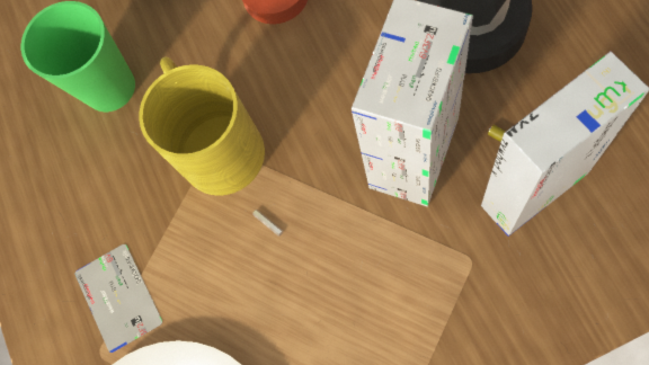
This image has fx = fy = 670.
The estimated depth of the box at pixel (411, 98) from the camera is 44.6 cm.
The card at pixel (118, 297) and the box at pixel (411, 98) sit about 33.6 cm from each other.
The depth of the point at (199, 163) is 55.0 cm.
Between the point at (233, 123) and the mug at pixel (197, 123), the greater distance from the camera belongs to the mug at pixel (197, 123).
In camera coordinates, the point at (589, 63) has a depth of 62.2 cm.
